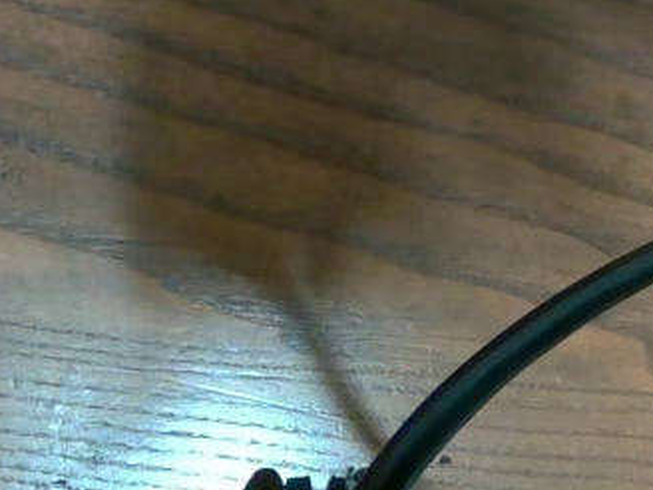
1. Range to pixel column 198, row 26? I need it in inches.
4.6
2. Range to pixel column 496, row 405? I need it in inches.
5.4
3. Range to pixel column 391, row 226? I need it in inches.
5.0
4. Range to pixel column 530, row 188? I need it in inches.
5.1
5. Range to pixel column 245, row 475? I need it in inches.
5.2
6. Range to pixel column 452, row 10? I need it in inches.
4.8
